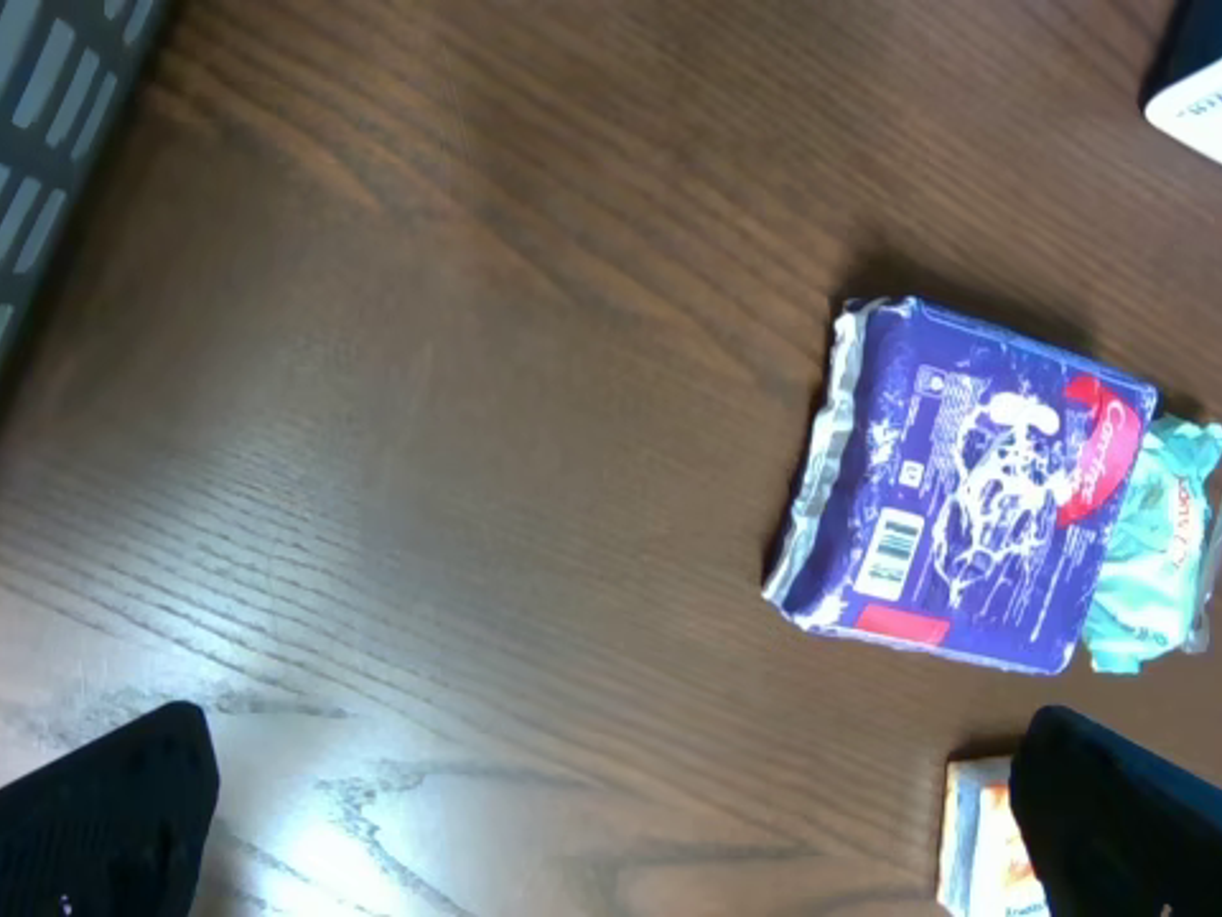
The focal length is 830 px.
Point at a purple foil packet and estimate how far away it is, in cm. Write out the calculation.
Position in the image: (973, 447)
Edges: (902, 647), (1005, 333)
Apparent size = √((1005 - 902)² + (647 - 333)²) = 330 px
Real size ≈ 12.4 cm
Depth = focal length × real size / apparent size = 830 × 12.4 / 330 = 31.2 cm
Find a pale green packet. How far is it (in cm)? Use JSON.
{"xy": [1167, 551], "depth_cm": 34.9}
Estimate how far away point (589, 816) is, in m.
0.35
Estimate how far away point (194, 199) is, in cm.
28.8
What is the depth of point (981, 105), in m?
0.35
